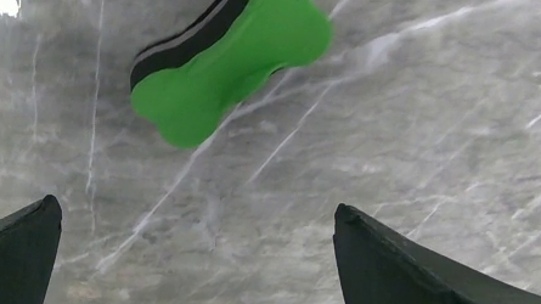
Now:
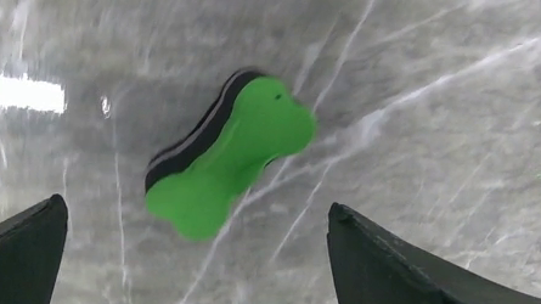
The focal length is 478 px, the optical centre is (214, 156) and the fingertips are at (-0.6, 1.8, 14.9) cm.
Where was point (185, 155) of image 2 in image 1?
[182, 50]
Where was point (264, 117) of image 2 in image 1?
[279, 18]
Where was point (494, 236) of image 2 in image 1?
[466, 183]
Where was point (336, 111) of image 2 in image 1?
[348, 27]
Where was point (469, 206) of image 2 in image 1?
[452, 149]
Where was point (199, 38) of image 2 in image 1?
out of view
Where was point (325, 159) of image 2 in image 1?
[326, 80]
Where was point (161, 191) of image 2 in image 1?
[149, 88]
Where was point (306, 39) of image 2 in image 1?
out of view
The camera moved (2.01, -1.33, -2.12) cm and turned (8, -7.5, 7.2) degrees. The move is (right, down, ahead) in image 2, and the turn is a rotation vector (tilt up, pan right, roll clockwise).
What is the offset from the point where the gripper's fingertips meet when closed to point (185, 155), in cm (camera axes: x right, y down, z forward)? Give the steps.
Same point in image 1: (182, 50)
Lens distortion: small
Without the rotation = (182, 50) rotated by (-8, 7.5, -7.2) degrees = (236, 119)
Shift in x = 236 - 185 = 51 px
Pixels from centre = 236 - 214 = 22 px
Depth = (focal length * move right - pixels from centre * move ahead) / shift = (478 * 2.01 - 22 * (-2.12)) / 51 = (960.78 - (-46.64)) / 51 = 1007.42 / 51 = 19.8 cm
Right of the camera = (x - centre x) * depth / focal length = (185 - 214) * 19.8 / 478 = -1.2 cm
Down from the camera = (y - centre y) * depth / focal length = (155 - 156) * 19.8 / 478 = 0.0 cm
Offset = (right, down, depth) - fingertips = (-1.2, 0.0, 19.8) - (-0.6, 1.8, 14.9) = (-0.6, -1.8, 4.9) cm
Would closing now pinch that exact spot? no
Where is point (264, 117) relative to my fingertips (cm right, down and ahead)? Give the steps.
Same point in image 1: (279, 18)
Lens distortion: small
Without the rotation = (279, 18) rotated by (-8, 7.5, -7.2) degrees = (327, 75)
Shift in x = 327 - 264 = 63 px
Pixels from centre = 327 - 214 = 113 px
Depth = (focal length * move right - pixels from centre * move ahead) / shift = (478 * 2.01 - 113 * (-2.12)) / 63 = (960.78 - (-239.56)) / 63 = 1200.34 / 63 = 19.1 cm
Right of the camera = (x - centre x) * depth / focal length = (264 - 214) * 19.1 / 478 = 2.0 cm
Down from the camera = (y - centre y) * depth / focal length = (117 - 156) * 19.1 / 478 = -1.6 cm
Offset = (right, down, depth) - fingertips = (2.0, -1.6, 19.1) - (-0.6, 1.8, 14.9) = (2.6, -3.4, 4.2) cm
Would closing now pinch that exact spot? no
